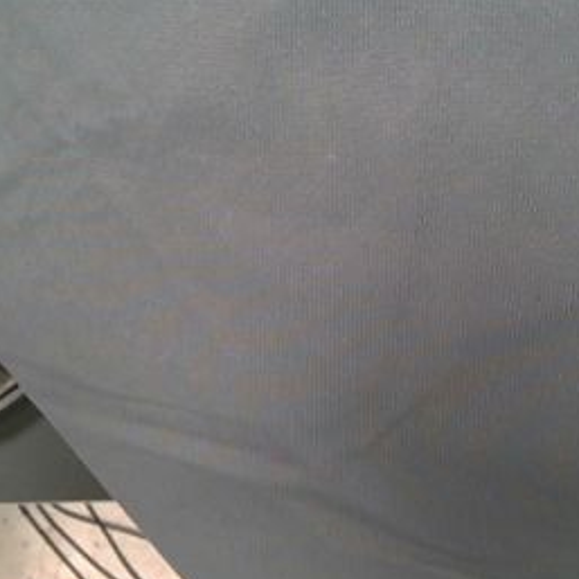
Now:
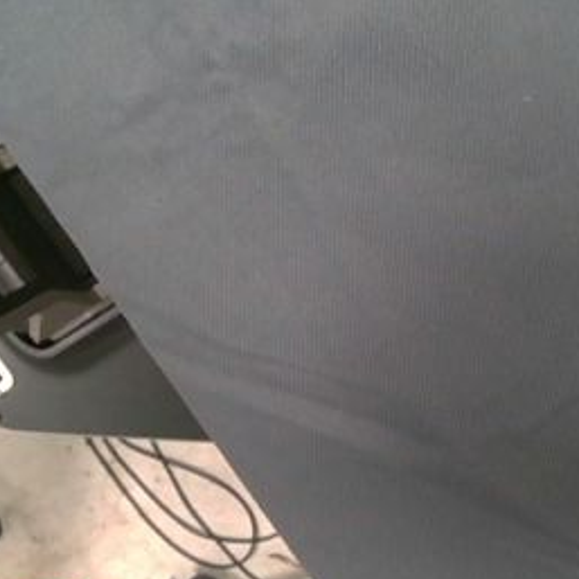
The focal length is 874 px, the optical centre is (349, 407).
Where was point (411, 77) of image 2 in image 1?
[233, 145]
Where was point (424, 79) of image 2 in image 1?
[245, 147]
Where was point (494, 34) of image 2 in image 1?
[298, 106]
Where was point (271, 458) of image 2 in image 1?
[149, 489]
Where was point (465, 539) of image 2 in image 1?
[329, 548]
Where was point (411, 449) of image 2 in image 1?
[271, 470]
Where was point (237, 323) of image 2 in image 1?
[107, 368]
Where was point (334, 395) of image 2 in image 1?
[199, 426]
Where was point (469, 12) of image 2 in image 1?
[275, 89]
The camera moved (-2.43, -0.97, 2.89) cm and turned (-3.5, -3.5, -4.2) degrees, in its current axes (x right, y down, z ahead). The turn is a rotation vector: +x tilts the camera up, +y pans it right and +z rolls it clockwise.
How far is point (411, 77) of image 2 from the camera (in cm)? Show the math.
Match in image 1: (233, 145)
Lens distortion: small
Without the rotation = (233, 145) rotated by (3.5, 3.5, 4.2) degrees = (307, 81)
Disparity in x = 307 − 411 = -104 px
Pixels from centre = 307 − 349 = -42 px
Depth = (focal length × move right − pixels from centre × move ahead) / disparity = (874 × (-2.43) − (-42) × 2.89) / (-104) = (-2123.82 − (-121.38)) / (-104) = -2002.44 / (-104) = 19.3 cm
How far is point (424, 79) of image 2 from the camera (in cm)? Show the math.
Match in image 1: (245, 147)
Lens distortion: small
Without the rotation = (245, 147) rotated by (3.5, 3.5, 4.2) degrees = (319, 84)
Disparity in x = 319 − 424 = -105 px
Pixels from centre = 319 − 349 = -30 px
Depth = (focal length × move right − pixels from centre × move ahead) / disparity = (874 × (-2.43) − (-30) × 2.89) / (-105) = (-2123.82 − (-86.7)) / (-105) = -2037.12 / (-105) = 19.4 cm
